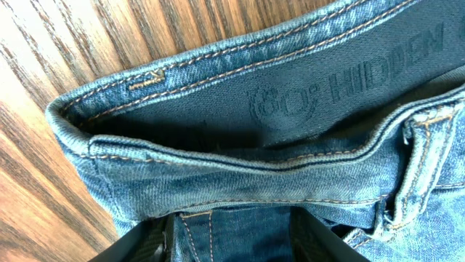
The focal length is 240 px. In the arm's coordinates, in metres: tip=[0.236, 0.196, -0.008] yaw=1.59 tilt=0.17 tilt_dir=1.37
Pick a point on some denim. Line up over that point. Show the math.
Denim: at (302, 115)
Where the gripper would land: (230, 212)
Error right in the image ≈ 0.025 m
Error up in the image ≈ 0.043 m
Image right, in the arm's axes = (cos(yaw), sin(yaw)) = (cos(1.59), sin(1.59)) = (-0.019, 1.000)
Image up, in the arm's axes = (-sin(yaw), cos(yaw)) = (-1.000, -0.019)
Move = error right × image right + error up × image up = 0.025 × (-0.019, 1.000) + 0.043 × (-1.000, -0.019) = (-0.043, 0.024) m
Goal = tip + move = (0.236, 0.196) + (-0.043, 0.024) = (0.193, 0.220) m
Length of the move = √((-0.043)² + 0.024²) = 0.049 m
Lined up already (within 0.02 m)? 0.049 ≥ 0.02, so no
